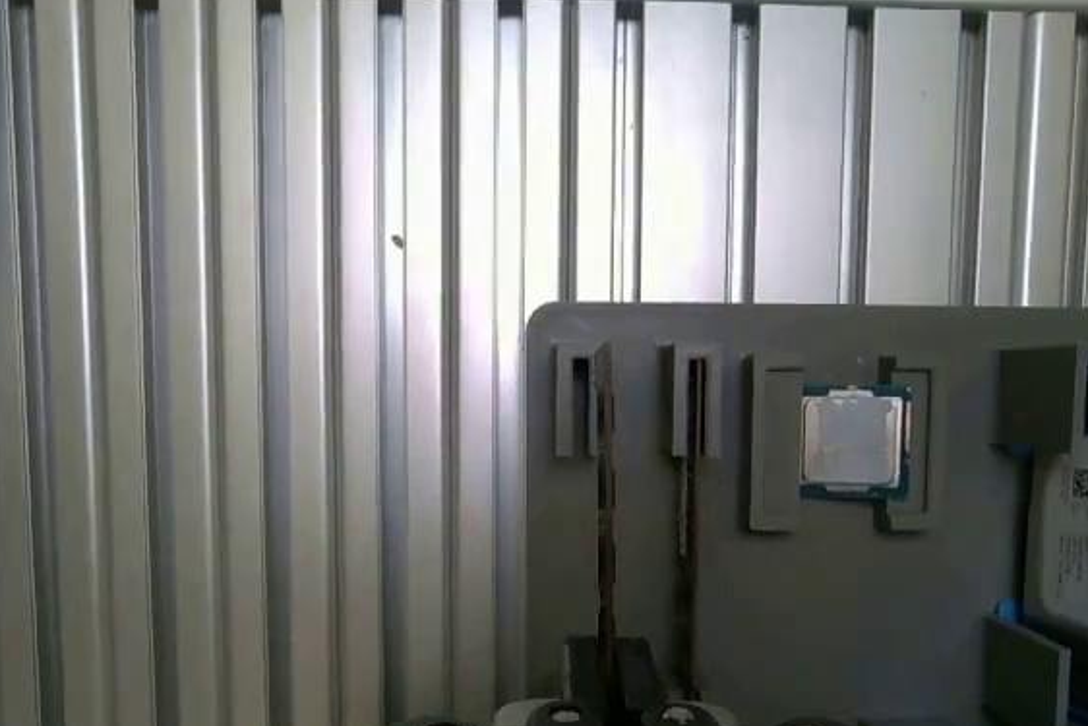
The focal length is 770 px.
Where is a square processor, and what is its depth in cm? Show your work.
Pixel: (854, 424)
Endpoints: (854, 388), (854, 498)
Apparent size = 498 - 388 = 110 px
Actual size ≈ 3.6 cm
Depth = focal length · actual size / apparent size = 770 · 3.6 / 110 = 25.2 cm
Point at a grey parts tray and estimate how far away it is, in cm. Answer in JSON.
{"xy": [843, 608], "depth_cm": 26.1}
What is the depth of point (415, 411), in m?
0.26
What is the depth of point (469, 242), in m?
0.26
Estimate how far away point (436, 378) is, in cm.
26.0
